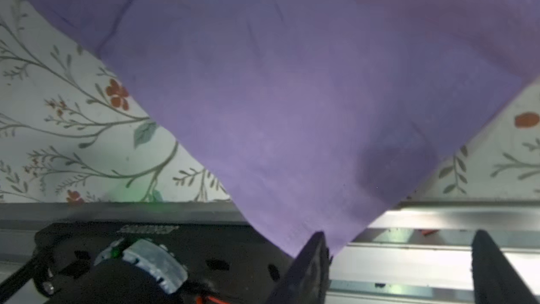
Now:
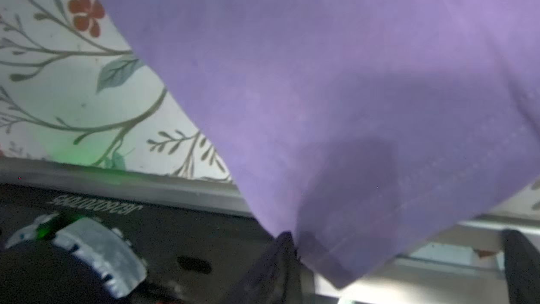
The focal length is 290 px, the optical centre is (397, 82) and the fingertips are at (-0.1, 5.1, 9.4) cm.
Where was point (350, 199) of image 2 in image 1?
[315, 203]
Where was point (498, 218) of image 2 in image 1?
[423, 204]
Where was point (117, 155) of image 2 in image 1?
[155, 191]
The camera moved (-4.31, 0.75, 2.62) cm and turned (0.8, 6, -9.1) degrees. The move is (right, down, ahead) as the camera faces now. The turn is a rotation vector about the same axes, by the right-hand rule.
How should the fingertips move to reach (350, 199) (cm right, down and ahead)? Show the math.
In image 1: (315, 203)
Lens distortion: small
With the camera's turn undone = (315, 203) rotated by (-0.8, -6, 9.1) degrees = (261, 195)
Parallax in x = 261 - 350 = -89 px
Pixels from centre = 261 - 397 = -136 px
Depth = (focal length * move right - pixels from centre * move ahead) / parallax = (290 * (-4.31) - (-136) * 2.62) / (-89) = (-1249.9 - (-356.32)) / (-89) = -893.58 / (-89) = 10.0 cm
Right of the camera: about -1.6 cm
Down from the camera: about 3.8 cm
Offset = (right, down, depth) - fingertips = (-1.6, 3.8, 10.0) - (-0.1, 5.1, 9.4) = (-1.5, -1.3, 0.6) cm
Would the fingertips close on that exact spot? maybe
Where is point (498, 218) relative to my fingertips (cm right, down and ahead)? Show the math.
In image 1: (423, 204)
Lens distortion: small
With the camera's turn undone = (423, 204) rotated by (-0.8, -6, 9.1) degrees = (373, 209)
Parallax in x = 373 - 498 = -125 px
Pixels from centre = 373 - 397 = -24 px
Depth = (focal length * move right - pixels from centre * move ahead) / parallax = (290 * (-4.31) - (-24) * 2.62) / (-125) = (-1249.9 - (-62.88)) / (-125) = -1187.02 / (-125) = 9.5 cm
Right of the camera: about 3.3 cm
Down from the camera: about 4.2 cm
Offset = (right, down, depth) - fingertips = (3.3, 4.2, 9.5) - (-0.1, 5.1, 9.4) = (3.4, -0.9, 0.1) cm
Would the fingertips close on that exact spot? maybe
